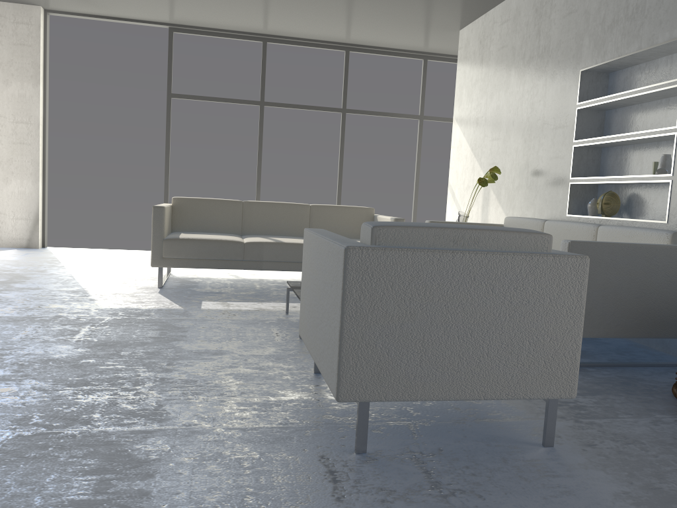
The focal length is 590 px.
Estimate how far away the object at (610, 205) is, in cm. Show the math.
Opposite edges: (609, 190), (609, 217)
True size ~ 16.9 cm
Apparent size = 217 - 190 = 27 px
Depth = focal length * true size / apparent size = 590 * 16.9 / 27 = 369.3 cm
